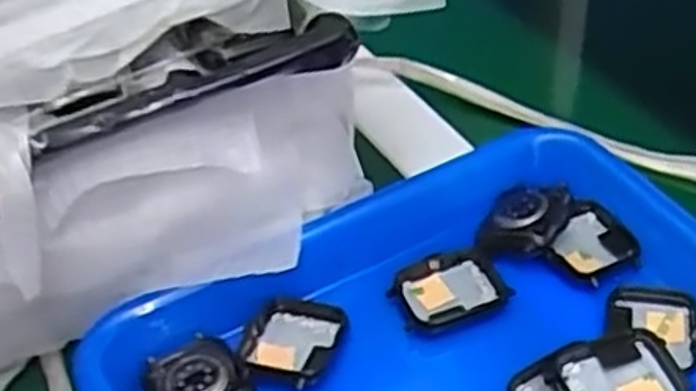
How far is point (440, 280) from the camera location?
40.1cm

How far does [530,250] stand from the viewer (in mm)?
395

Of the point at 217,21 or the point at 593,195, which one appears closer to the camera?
the point at 217,21

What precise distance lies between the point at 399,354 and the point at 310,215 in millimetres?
73

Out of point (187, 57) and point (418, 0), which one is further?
point (187, 57)

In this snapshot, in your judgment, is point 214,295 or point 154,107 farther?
point 214,295

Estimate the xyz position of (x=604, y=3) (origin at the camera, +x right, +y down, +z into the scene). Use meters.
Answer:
(0.288, -0.213, 1.043)

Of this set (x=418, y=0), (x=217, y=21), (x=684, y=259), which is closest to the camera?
(x=418, y=0)

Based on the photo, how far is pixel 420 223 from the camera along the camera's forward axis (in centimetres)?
42.2

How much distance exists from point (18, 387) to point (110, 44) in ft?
0.508

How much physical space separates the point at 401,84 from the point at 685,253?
0.196 metres

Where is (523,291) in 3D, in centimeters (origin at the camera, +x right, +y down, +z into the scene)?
(7.6, 4.1, 39.4)

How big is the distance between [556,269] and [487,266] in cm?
3.0

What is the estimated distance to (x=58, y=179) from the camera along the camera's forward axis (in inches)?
13.45

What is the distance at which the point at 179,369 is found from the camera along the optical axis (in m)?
0.377

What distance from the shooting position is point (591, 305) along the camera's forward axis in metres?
0.384

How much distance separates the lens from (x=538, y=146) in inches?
16.84

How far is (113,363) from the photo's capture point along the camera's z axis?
37.8 cm

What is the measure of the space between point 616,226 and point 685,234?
1.21 inches

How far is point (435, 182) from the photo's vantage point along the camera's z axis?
1.406 feet

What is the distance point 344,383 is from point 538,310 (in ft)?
0.286

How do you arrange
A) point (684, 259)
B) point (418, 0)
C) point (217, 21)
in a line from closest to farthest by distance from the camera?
1. point (418, 0)
2. point (217, 21)
3. point (684, 259)

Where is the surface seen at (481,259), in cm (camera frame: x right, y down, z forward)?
(5.9, 2.8, 40.4)
